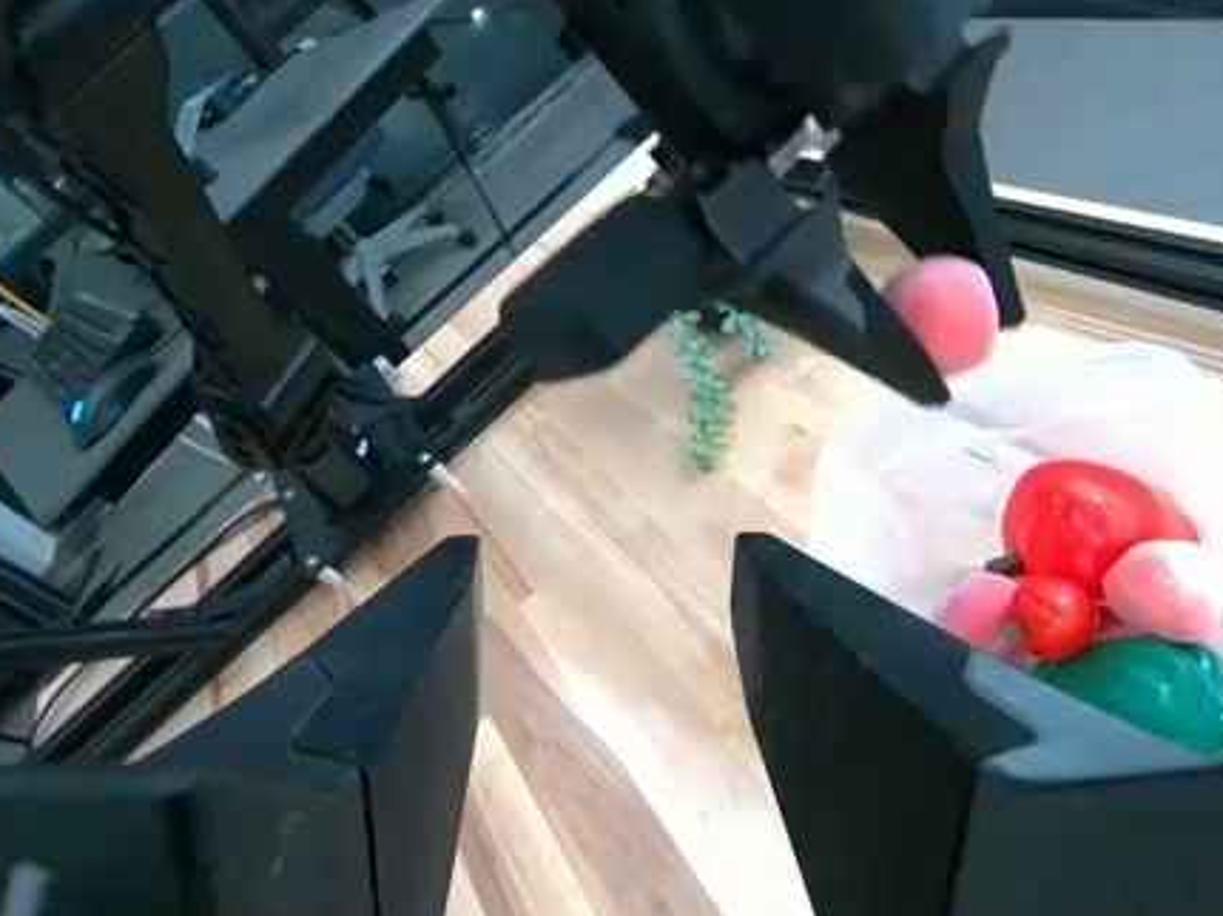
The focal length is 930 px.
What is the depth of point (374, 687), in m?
0.069
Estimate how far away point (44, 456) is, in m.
1.112
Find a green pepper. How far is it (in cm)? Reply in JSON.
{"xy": [1156, 681], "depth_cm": 26.9}
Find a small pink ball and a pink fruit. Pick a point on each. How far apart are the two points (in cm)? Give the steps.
Small pink ball: pixel (942, 294), depth ≈ 25.0 cm
Pink fruit: pixel (1156, 581), depth ≈ 27.5 cm
Difference across the image ≈ 11.2 cm
Depth difference = 27.5 - 25.0 = 2.5 cm
Straight-line distance = sqrt(difference across the image^2 + depth difference^2) = sqrt(11.2^2 + 2.5^2) = 11.5 cm
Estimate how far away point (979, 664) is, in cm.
7.2
